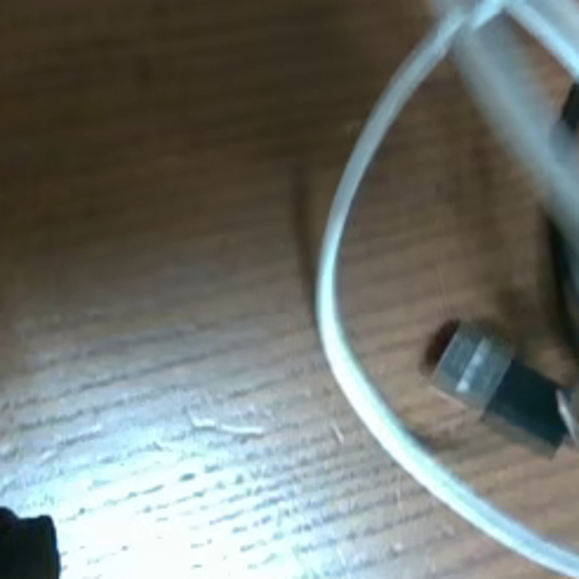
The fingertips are 57 mm off the work surface.
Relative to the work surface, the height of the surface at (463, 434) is 0 mm.
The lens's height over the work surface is 140 mm.
